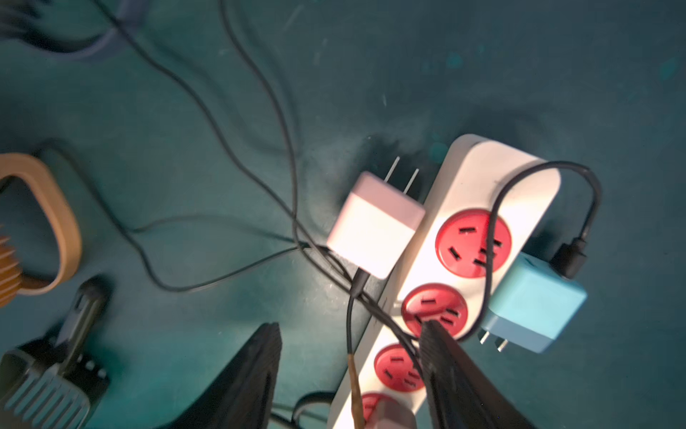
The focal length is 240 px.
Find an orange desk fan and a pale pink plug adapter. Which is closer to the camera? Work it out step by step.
Orange desk fan: at (65, 231), depth ≈ 20.0 cm
Pale pink plug adapter: at (379, 218), depth ≈ 12.3 cm
Compare the depths: 12.3 < 20.0
Closer: pale pink plug adapter
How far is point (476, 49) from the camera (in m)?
0.126
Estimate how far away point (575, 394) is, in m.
0.181
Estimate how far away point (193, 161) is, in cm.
17.0
